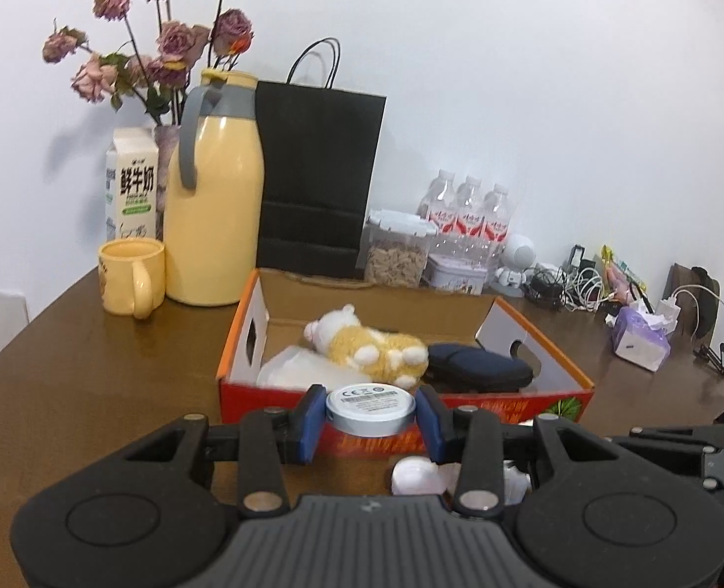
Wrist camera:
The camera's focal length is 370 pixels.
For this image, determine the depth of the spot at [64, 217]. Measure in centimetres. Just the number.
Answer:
60.3
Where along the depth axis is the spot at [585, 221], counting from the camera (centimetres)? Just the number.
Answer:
80.4
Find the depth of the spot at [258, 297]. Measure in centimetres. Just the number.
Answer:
41.7
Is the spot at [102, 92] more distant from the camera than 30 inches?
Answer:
No
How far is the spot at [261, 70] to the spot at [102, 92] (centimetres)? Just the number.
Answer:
30.3
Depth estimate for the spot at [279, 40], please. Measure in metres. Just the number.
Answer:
0.563
